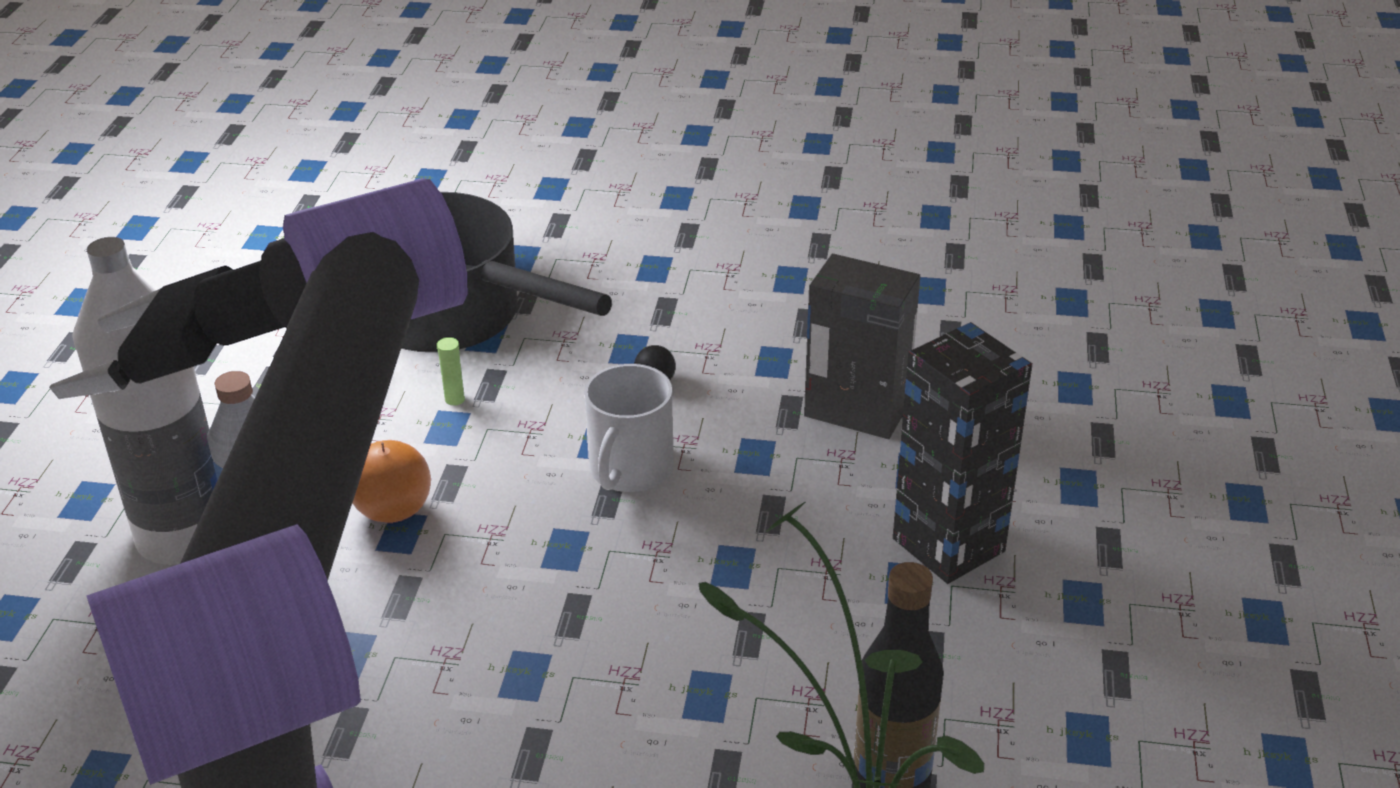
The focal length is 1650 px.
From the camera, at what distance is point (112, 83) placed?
7.265 ft

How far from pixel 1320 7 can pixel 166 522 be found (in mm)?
1770

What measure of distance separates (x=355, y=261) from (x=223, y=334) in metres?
0.165

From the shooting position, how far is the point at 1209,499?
153.8cm

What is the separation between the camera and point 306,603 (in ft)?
2.398

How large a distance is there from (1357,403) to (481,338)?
2.938 feet

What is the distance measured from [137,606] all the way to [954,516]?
825mm

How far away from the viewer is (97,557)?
1490mm

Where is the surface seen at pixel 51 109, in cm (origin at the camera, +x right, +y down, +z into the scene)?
(-84.9, -37.3, 215.8)

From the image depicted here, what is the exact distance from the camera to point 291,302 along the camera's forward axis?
1106 millimetres

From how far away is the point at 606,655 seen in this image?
4.561ft

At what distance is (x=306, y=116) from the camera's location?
2.137 meters

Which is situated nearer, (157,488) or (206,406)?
(157,488)

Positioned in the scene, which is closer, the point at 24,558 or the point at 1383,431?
the point at 24,558

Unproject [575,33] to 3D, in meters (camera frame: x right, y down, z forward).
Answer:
(-0.175, -0.508, 2.321)

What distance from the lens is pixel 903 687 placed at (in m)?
1.164

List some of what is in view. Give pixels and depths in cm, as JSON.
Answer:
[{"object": "mug", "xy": [633, 438], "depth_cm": 151.4}, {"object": "box", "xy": [959, 450], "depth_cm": 136.1}]
